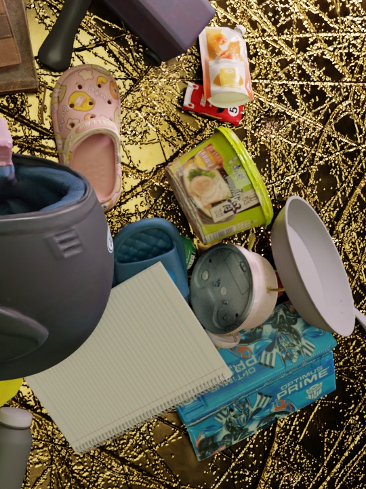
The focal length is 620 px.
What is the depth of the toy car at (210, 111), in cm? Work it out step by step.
Endpoints: (184, 95), (243, 113)
Real span ≈ 8.6 cm
Span in pixels = √((243 - 184)² + (113 - 95)²) = 62 px
Depth = focal length · real span / span in pixels = 620 · 8.6 / 62 = 86.0 cm
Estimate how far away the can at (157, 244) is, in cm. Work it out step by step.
Endpoints: (113, 243), (193, 245)
Real span ≈ 10.8 cm
Span in pixels = √((193 - 113)² + (245 - 243)²) = 80 px
Depth = focal length · real span / span in pixels = 620 · 10.8 / 80 = 83.7 cm
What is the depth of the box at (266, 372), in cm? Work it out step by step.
Endpoints: (179, 417), (333, 336)
Real span ≈ 24.4 cm
Span in pixels = √((333 - 179)² + (417 - 336)²) = 174 px
Depth = focal length · real span / span in pixels = 620 · 24.4 / 174 = 86.9 cm
